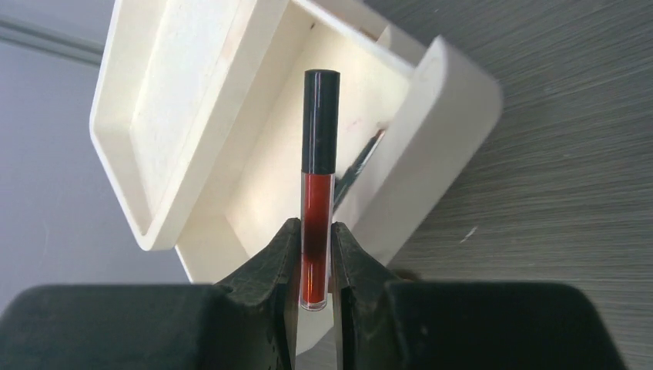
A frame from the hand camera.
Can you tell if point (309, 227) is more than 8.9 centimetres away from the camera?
yes

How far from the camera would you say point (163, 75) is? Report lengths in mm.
317

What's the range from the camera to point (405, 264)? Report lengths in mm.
389

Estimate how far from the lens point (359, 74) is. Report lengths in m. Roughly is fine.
0.25

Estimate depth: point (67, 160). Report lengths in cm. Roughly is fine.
52

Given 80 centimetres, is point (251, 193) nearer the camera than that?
yes

